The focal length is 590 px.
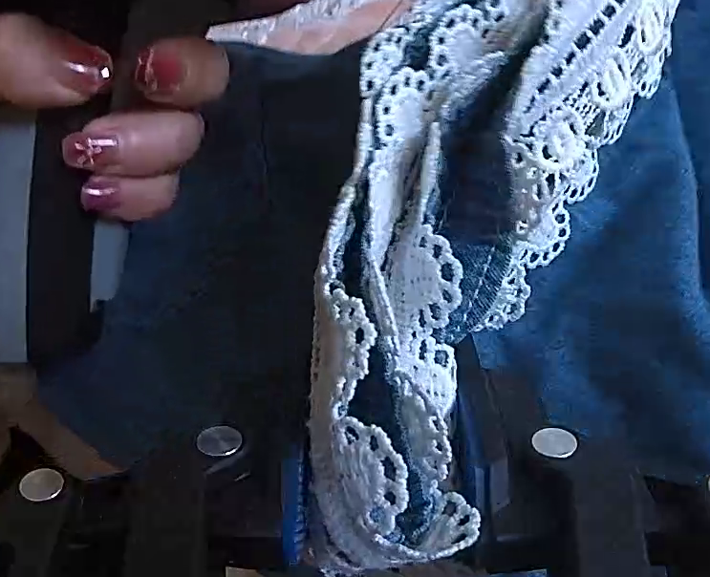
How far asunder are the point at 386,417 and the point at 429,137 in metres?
0.04

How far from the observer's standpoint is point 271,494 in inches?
3.13

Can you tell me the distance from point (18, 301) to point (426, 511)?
122mm

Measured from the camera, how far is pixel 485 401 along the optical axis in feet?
0.31

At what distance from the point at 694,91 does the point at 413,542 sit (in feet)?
0.51

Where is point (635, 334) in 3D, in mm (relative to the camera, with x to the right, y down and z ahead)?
(71, 14, 137)

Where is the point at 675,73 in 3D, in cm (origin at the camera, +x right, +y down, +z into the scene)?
(10.3, -6.6, 15.9)

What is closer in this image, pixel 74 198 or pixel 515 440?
pixel 515 440

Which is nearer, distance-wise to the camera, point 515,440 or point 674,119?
point 515,440

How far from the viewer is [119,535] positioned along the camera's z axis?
71 mm

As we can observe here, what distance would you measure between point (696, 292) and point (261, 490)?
0.12m

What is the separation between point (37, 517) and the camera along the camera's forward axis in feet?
0.22

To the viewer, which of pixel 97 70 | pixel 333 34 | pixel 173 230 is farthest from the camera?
pixel 333 34

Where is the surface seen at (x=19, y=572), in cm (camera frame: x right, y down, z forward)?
(-4.1, 3.7, 5.8)

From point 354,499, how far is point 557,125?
66 millimetres

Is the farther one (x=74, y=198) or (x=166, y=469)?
(x=74, y=198)

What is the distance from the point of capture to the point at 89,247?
14.8 cm

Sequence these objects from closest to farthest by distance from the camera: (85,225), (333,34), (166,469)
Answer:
(166,469)
(85,225)
(333,34)

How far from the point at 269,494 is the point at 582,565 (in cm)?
4.3

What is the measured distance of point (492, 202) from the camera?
0.09 m

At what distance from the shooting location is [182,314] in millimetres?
188

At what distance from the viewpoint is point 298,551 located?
2.94 inches

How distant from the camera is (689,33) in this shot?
0.16 metres
